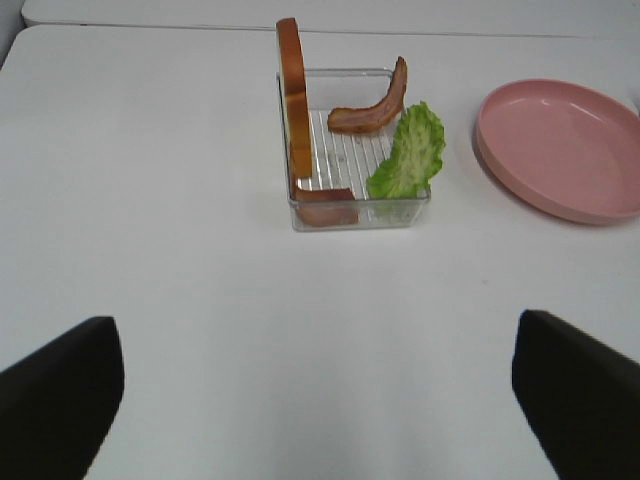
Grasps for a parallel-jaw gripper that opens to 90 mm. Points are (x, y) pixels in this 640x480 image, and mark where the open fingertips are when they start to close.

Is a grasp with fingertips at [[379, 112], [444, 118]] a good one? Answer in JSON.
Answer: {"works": false, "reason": "off_balance"}

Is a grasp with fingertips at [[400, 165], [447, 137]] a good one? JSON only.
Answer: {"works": true}

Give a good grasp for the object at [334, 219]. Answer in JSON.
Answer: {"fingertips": [[378, 160], [448, 169]]}

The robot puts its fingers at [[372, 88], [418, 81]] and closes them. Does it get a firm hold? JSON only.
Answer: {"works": true}

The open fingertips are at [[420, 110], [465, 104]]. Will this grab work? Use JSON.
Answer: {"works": false, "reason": "misses"}

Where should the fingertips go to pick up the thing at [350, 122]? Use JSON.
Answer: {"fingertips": [[370, 89], [422, 92]]}

